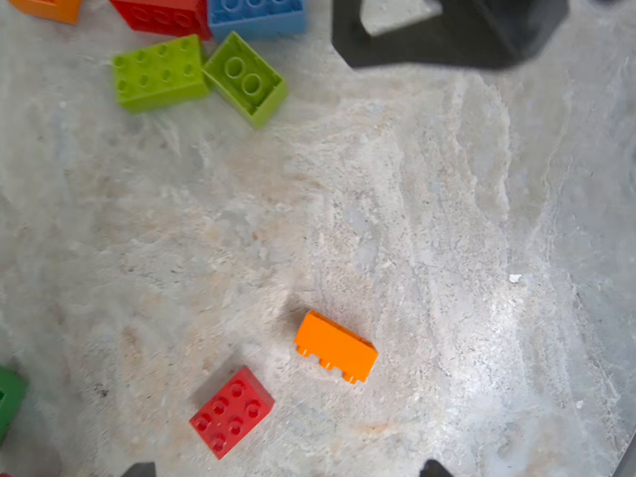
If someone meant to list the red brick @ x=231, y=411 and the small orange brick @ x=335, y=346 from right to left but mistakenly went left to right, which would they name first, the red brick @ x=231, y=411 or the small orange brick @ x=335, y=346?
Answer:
the red brick
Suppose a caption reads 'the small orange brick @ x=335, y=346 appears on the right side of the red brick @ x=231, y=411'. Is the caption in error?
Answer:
no
